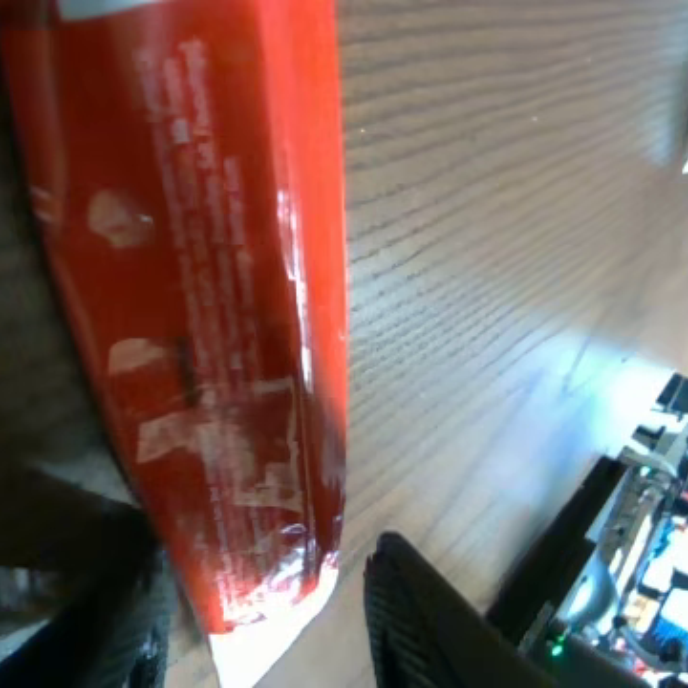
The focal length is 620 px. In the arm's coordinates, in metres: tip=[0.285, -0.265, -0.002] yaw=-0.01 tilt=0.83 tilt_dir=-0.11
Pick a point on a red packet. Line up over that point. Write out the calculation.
Red packet: at (174, 92)
Where the gripper would land: (253, 563)
Error right in the picture: about -0.009 m
Error up in the picture: about 0.069 m
Picture right, in the arm's axes = (cos(yaw), sin(yaw)) = (cos(-0.01), sin(-0.01)) = (1.000, -0.010)
Picture up, in the arm's axes = (-sin(yaw), cos(yaw)) = (0.010, 1.000)
Move = error right * picture right + error up * picture up = -0.009 * (1.000, -0.010) + 0.069 * (0.010, 1.000) = (-0.008, 0.069) m
New position = tip + move = (0.285, -0.265) + (-0.008, 0.069) = (0.277, -0.196) m
Distance to move = sqrt((-0.008)^2 + 0.069^2) = 0.069 m
Lined up before moving (within 0.02 m)? 0.069 >= 0.02, so no
